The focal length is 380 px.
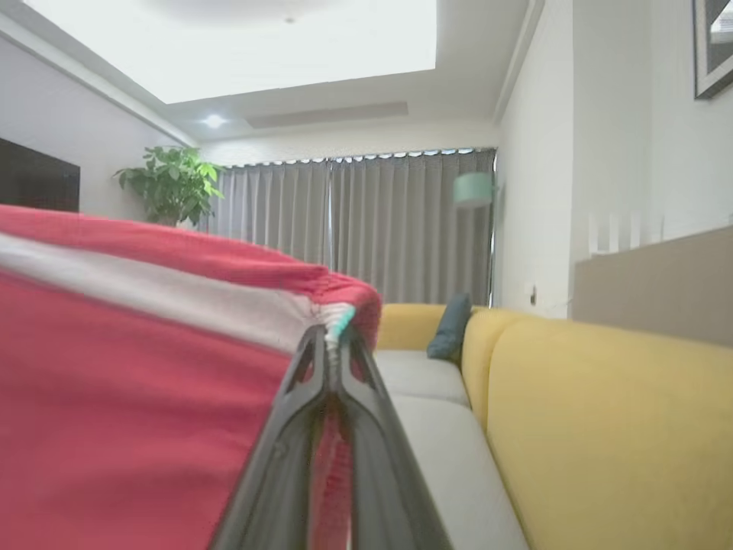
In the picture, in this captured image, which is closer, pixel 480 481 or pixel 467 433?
pixel 480 481

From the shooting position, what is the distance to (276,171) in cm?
398.0

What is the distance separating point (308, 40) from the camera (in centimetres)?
258.7

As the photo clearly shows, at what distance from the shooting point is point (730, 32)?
1.106m

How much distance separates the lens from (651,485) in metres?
0.365

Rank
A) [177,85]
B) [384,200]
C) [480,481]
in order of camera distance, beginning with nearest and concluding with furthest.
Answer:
[480,481], [177,85], [384,200]

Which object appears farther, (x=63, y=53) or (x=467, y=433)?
(x=63, y=53)

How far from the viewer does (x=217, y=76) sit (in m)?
2.954

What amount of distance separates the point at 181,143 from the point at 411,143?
93.20 inches

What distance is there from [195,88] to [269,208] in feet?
4.154

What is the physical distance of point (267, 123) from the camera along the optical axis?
3.814 metres

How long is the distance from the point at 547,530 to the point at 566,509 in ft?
0.320

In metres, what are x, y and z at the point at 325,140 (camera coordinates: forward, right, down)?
(3.911, -0.422, -1.354)

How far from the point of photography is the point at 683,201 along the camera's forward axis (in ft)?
4.392

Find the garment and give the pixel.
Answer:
(30, 381)

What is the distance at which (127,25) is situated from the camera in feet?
7.816

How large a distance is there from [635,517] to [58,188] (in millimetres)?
3123

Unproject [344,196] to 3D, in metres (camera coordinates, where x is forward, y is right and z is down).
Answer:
(3.842, -0.225, -0.779)
